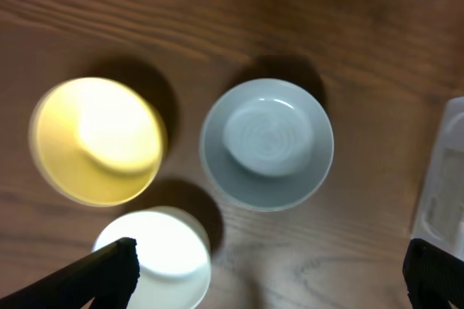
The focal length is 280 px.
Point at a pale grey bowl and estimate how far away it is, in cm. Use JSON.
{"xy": [264, 191], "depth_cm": 28.7}
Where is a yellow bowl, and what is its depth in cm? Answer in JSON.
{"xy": [98, 136], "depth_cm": 30.0}
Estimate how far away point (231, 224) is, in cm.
31.5
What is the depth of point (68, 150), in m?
0.287
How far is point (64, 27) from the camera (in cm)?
28.1
